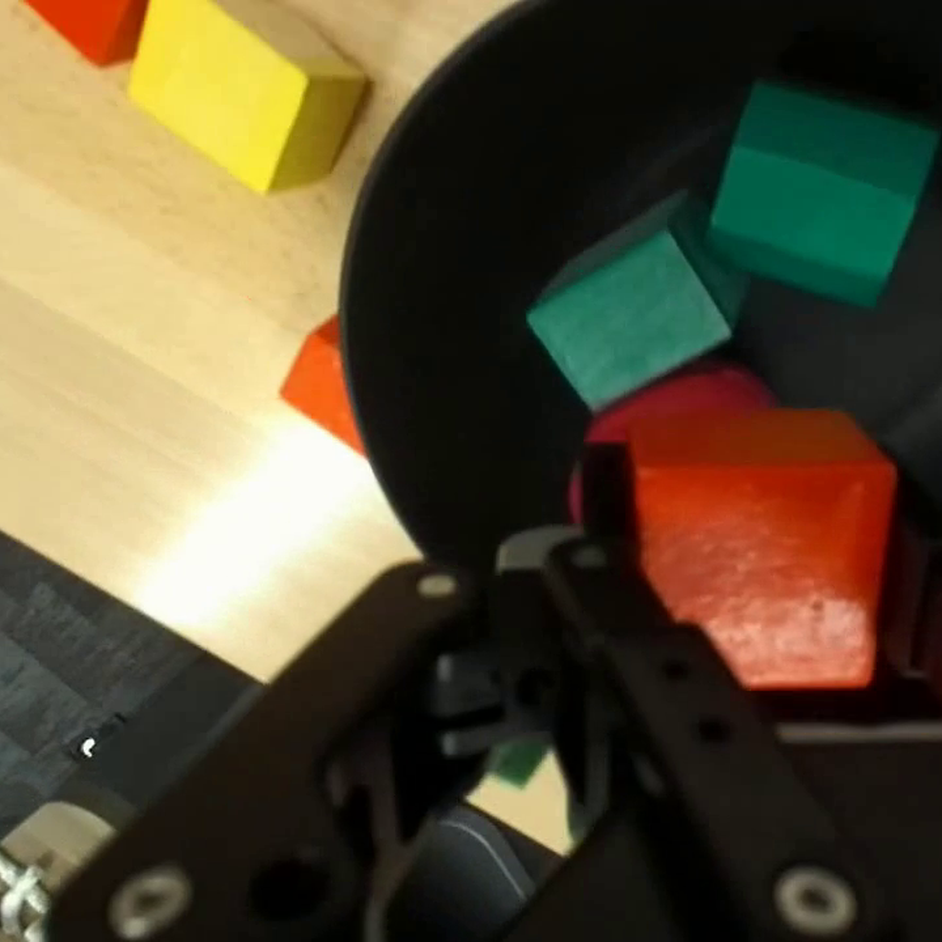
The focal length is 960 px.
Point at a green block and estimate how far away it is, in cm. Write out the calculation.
Position in the image: (830, 161)
Edge pixels: (726, 164), (911, 221)
Size in the image = sqrt((911 - 726)^2 + (221 - 164)^2) = 194 px
Actual size: about 3.7 cm
Depth = focal length * actual size / size in the image = 960 * 3.7 / 194 = 18.3 cm
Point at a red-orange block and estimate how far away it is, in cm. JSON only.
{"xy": [767, 486], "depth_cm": 14.4}
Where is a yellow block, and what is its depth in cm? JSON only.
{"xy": [244, 80], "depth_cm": 21.5}
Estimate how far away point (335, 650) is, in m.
0.104
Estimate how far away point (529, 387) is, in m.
0.254
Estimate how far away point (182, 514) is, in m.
0.351
